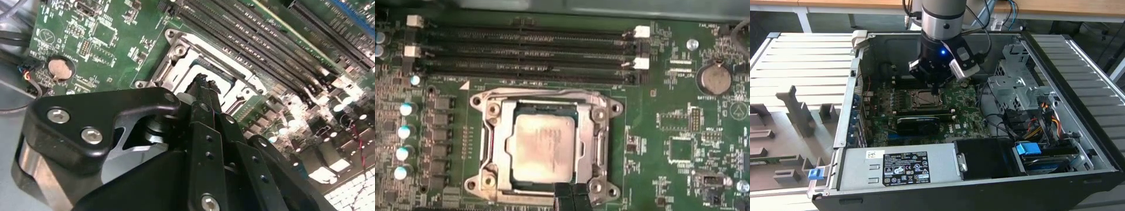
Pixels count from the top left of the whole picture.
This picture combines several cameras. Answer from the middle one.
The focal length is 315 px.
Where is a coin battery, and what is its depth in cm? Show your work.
Position in the image: (712, 76)
Opposite edges: (697, 79), (731, 79)
Apparent span = 731 - 697 = 34 px
Physical span: about 2.3 cm
Distance from the camera = focal length * physical span / apparent span = 315 * 2.3 / 34 = 21.3 cm
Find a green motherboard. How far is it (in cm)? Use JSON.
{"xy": [687, 144], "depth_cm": 21.0}
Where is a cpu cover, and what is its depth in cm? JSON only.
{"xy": [505, 144], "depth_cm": 20.4}
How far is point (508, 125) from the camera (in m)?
0.204
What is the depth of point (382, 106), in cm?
21.1
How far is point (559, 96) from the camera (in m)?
0.210
